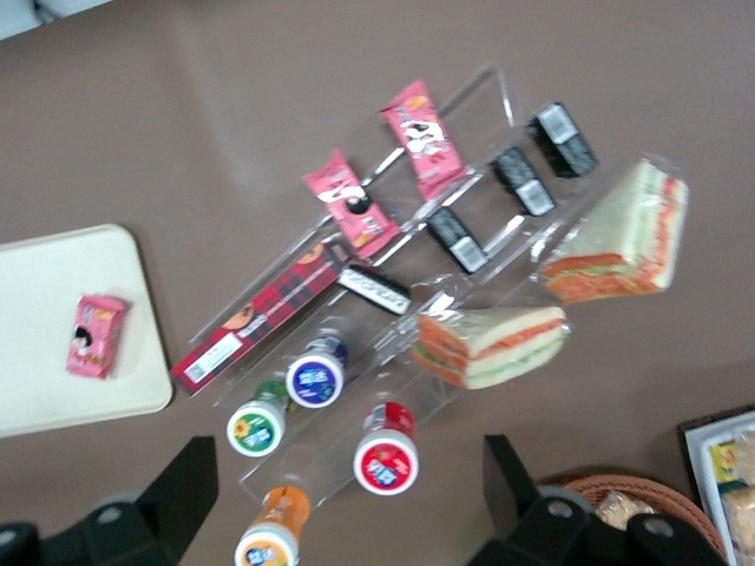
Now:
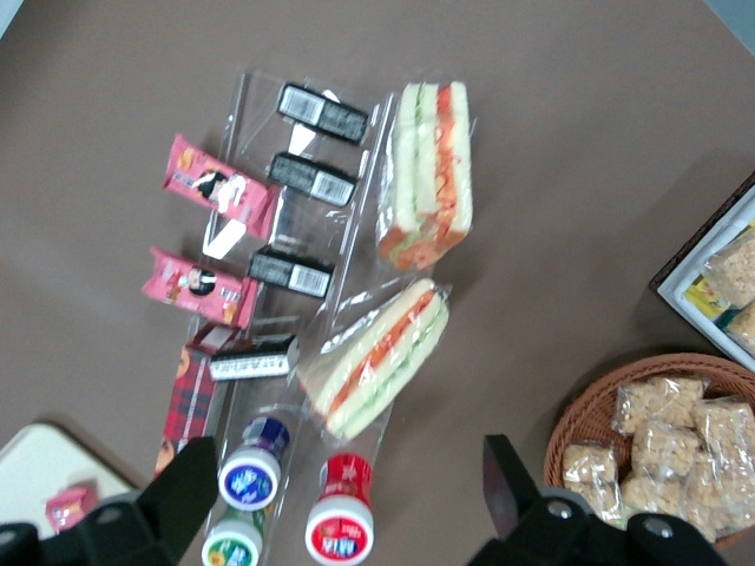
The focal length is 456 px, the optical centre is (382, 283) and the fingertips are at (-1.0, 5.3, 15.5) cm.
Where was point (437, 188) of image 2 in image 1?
[654, 246]
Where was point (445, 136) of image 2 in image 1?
[667, 214]
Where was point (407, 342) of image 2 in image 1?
[530, 346]
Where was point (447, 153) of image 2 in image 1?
[665, 227]
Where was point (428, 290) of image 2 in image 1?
[559, 318]
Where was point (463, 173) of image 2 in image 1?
[673, 248]
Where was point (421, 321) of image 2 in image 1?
[546, 337]
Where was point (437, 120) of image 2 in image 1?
[662, 199]
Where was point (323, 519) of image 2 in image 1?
[385, 444]
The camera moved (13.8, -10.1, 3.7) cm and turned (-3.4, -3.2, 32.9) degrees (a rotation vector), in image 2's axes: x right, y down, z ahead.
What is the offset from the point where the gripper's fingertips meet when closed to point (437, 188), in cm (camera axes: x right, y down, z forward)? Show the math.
In image 1: (654, 246)
Lens distortion: small
With the camera's turn undone = (654, 246) rotated by (3.4, 3.2, -32.9) degrees = (618, 62)
Shift in x = 618 - 437 = 181 px
Pixels from centre = 618 - 382 = 236 px
Depth = (focal length · move right - pixels from centre · move ahead) / shift = (456 · 13.8 - 236 · 3.7) / 181 = (6292.8 - 873.2) / 181 = 5419.6 / 181 = 29.9 cm
Right of the camera = (x - centre x) · depth / focal length = (437 - 382) · 29.9 / 456 = 3.6 cm
Down from the camera = (y - centre y) · depth / focal length = (188 - 283) · 29.9 / 456 = -6.2 cm
From the fingertips = (right, down, depth) - fingertips = (3.6, -6.2, 29.9) - (-1.0, 5.3, 15.5) = (4.6, -11.5, 14.4) cm
Between the fingers? no
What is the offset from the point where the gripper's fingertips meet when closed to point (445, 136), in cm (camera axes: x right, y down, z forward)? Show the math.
In image 1: (667, 214)
Lens distortion: small
With the camera's turn undone = (667, 214) rotated by (3.4, 3.2, -32.9) degrees = (612, 25)
Shift in x = 612 - 445 = 167 px
Pixels from centre = 612 - 382 = 230 px
Depth = (focal length · move right - pixels from centre · move ahead) / shift = (456 · 13.8 - 230 · 3.7) / 167 = (6292.8 - 851) / 167 = 5441.8 / 167 = 32.6 cm
Right of the camera = (x - centre x) · depth / focal length = (445 - 382) · 32.6 / 456 = 4.5 cm
Down from the camera = (y - centre y) · depth / focal length = (136 - 283) · 32.6 / 456 = -10.5 cm
From the fingertips = (right, down, depth) - fingertips = (4.5, -10.5, 32.6) - (-1.0, 5.3, 15.5) = (5.5, -15.8, 17.1) cm
Between the fingers? no
